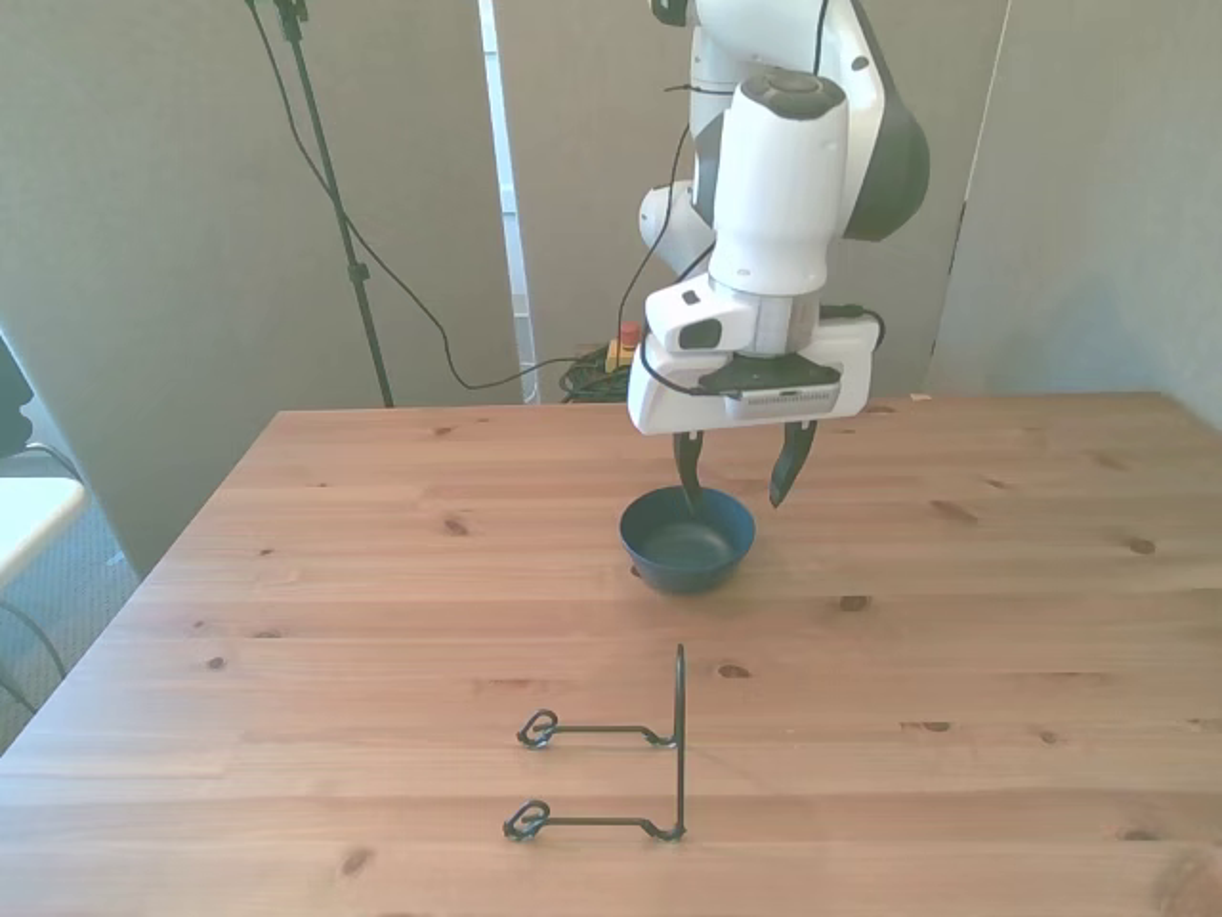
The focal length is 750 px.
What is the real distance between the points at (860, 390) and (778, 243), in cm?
17.0
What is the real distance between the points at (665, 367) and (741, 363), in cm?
6.1
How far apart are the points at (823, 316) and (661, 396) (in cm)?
14.2
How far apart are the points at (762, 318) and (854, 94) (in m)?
0.230
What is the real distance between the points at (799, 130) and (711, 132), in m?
0.111
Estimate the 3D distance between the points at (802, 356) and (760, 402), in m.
0.049
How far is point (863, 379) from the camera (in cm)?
61.2
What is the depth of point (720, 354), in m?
0.562
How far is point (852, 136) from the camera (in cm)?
55.7
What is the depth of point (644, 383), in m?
0.572
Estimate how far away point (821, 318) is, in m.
0.587
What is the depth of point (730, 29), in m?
0.682
